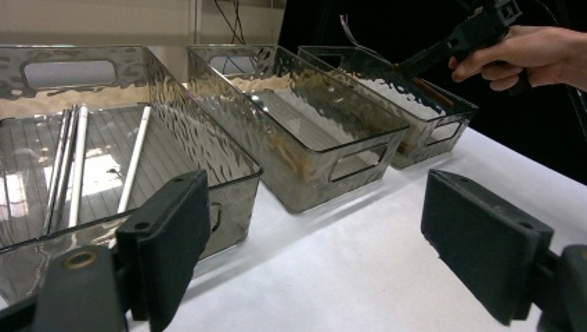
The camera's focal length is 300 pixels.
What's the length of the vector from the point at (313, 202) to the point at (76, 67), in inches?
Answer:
Roughly 11.8 inches.
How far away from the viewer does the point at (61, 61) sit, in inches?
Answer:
The camera is 12.3 inches from the point at (61, 61).
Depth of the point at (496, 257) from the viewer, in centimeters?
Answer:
Estimated at 7.4 centimeters.
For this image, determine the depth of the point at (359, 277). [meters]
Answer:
The point at (359, 277) sits about 0.251 meters away.
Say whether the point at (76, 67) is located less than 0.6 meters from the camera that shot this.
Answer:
Yep.
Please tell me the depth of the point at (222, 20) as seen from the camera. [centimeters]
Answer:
Approximately 157.5 centimeters.
